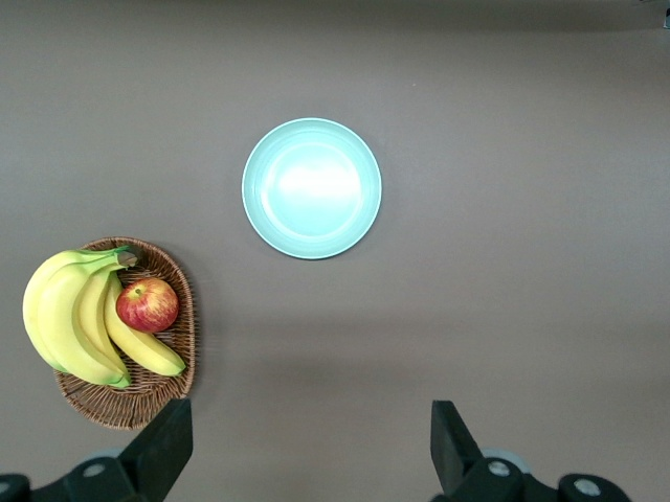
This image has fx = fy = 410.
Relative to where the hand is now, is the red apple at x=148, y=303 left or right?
Left!
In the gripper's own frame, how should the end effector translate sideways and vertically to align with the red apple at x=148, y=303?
The gripper should go 24.1 cm left and 3.4 cm down.
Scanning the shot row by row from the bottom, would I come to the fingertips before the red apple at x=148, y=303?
Yes.
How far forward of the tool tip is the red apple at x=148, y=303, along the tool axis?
It's 36.6 cm.
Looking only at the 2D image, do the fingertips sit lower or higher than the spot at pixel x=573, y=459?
The fingertips are higher in the 2D image.
